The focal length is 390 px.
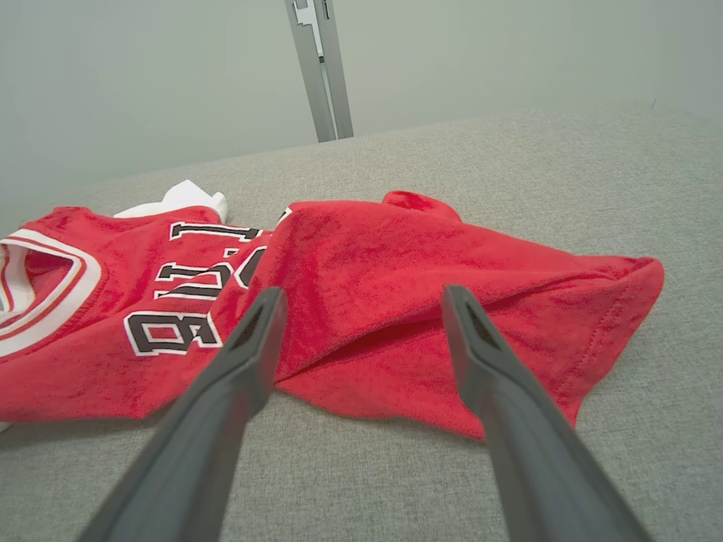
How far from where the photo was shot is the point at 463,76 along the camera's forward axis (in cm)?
73.9

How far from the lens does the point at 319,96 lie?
0.754 metres

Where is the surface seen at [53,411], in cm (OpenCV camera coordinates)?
(-16.6, 7.6, 20.4)

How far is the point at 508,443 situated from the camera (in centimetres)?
7.1

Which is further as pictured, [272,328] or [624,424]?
[624,424]

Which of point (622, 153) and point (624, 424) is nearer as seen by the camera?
point (624, 424)

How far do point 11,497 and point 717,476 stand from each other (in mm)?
358

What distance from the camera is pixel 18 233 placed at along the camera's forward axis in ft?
0.968

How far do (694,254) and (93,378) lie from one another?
372mm

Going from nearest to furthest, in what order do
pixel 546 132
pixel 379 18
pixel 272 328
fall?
pixel 272 328 < pixel 546 132 < pixel 379 18

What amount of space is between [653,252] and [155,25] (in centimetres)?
80.5

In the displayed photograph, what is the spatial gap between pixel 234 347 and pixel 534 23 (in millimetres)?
819

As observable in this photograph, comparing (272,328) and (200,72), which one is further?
(200,72)

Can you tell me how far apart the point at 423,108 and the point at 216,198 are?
56.0 centimetres

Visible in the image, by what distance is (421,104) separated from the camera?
0.772 meters

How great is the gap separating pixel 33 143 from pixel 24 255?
67.9 centimetres

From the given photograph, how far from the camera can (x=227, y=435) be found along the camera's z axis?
0.070 meters

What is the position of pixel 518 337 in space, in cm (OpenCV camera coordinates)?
(7.4, 3.1, 18.8)

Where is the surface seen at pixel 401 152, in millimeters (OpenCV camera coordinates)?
(43, -127, 423)

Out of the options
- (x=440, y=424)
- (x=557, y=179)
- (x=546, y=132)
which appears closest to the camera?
(x=440, y=424)

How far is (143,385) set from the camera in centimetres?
21.3

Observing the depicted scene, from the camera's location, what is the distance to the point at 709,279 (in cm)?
24.1

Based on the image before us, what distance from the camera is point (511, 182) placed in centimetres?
34.4
